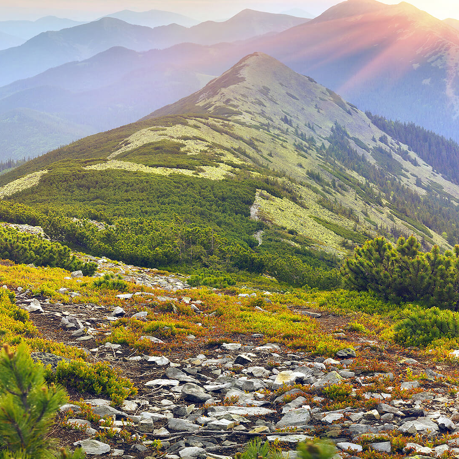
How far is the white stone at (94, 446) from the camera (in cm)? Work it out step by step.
Opposite edges: (74, 443), (110, 449)
Real size ≈ 40.3 cm
Apparent size = sqrt((110 - 74)^2 + (449 - 443)^2) = 36 px
Focal length ≈ 510 px
Depth = focal length * real size / apparent size = 510 * 40.3 / 36 = 570.9 cm
